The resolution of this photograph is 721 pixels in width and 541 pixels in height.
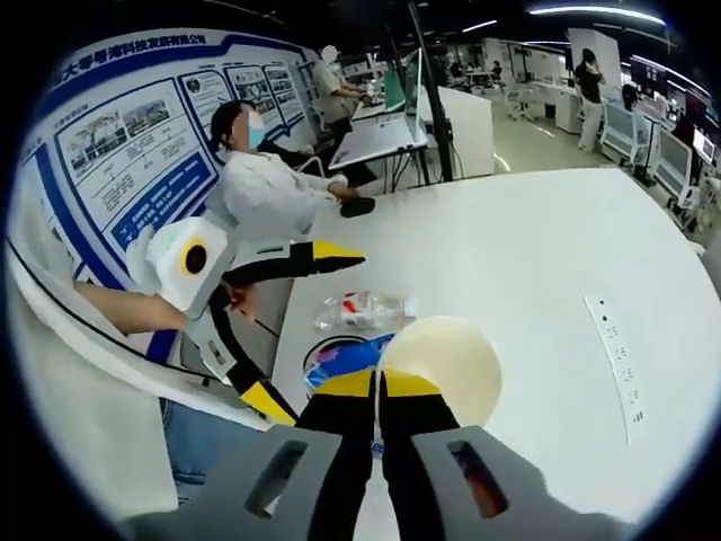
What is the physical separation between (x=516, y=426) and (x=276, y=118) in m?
4.14

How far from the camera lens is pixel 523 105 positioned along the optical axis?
2973 millimetres

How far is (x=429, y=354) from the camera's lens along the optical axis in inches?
4.51

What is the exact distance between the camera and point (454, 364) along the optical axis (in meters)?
0.11

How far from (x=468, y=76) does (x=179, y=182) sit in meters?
5.45

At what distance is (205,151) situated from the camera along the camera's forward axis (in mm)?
1579

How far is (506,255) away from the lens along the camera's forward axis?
16.03 inches

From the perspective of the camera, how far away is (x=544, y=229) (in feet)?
1.37

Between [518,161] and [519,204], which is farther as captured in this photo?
[518,161]

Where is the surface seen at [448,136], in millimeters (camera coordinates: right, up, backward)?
(242, 394, -640)

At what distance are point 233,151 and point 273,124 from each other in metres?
2.88

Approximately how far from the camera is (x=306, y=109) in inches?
167.73

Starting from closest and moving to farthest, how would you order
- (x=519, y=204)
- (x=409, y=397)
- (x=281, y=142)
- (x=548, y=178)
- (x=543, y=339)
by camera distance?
(x=409, y=397)
(x=543, y=339)
(x=519, y=204)
(x=548, y=178)
(x=281, y=142)

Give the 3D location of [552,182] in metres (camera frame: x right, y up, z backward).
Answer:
(0.535, 0.239, -0.521)

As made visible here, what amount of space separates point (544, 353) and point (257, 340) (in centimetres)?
49.0

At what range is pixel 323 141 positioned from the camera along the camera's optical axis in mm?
4535

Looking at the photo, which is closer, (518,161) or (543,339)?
(543,339)

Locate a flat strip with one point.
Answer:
[619, 363]

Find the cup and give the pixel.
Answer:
(450, 367)
